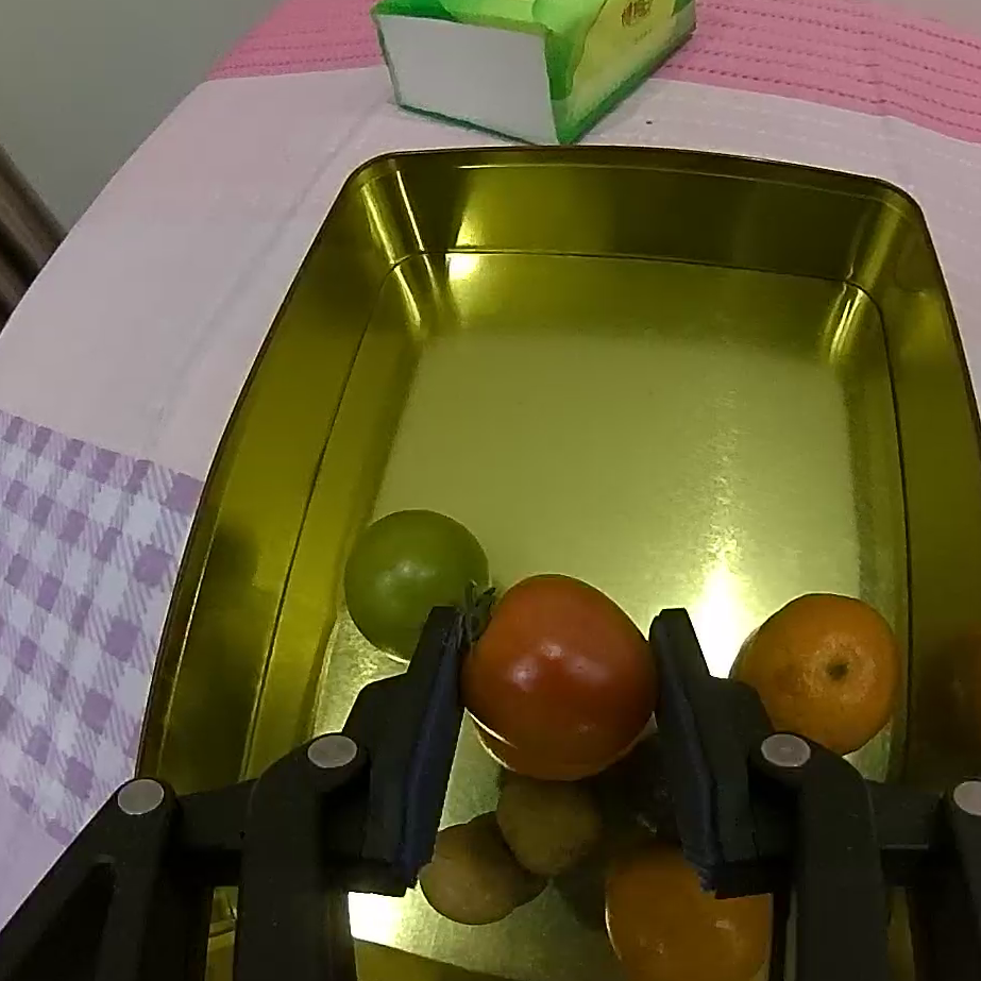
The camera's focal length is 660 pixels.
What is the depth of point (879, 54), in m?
0.284
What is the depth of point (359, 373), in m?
0.202
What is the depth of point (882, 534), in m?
0.169
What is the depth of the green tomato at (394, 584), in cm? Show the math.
Physical size ≈ 3.4 cm
Edge pixels: (351, 622), (462, 526)
Size in pixels = √((462 − 351)² + (622 − 526)²) = 147 px
Distance from the camera = focal length × physical size / size in pixels = 660 × 3.4 / 147 = 15.3 cm
